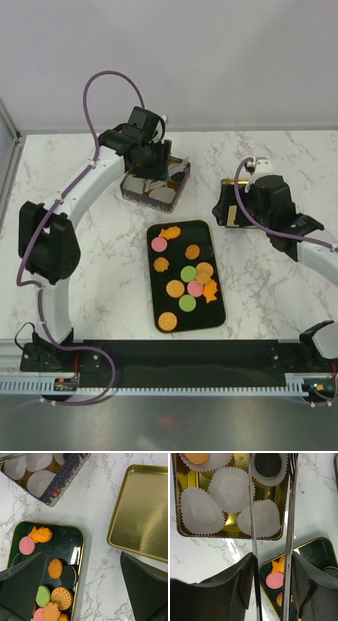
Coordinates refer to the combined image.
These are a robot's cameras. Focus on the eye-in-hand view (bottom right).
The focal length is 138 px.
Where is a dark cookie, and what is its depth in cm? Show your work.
Pixel: (267, 464)
Opposite edges: (254, 465), (281, 465)
Size in pixels = 281 - 254 = 27 px
Actual size ~ 4.5 cm
Depth = focal length * actual size / size in pixels = 138 * 4.5 / 27 = 23.0 cm
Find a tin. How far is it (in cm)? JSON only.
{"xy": [176, 495], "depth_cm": 20.2}
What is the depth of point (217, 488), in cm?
23.9
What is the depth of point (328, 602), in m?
0.053
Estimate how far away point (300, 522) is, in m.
0.301
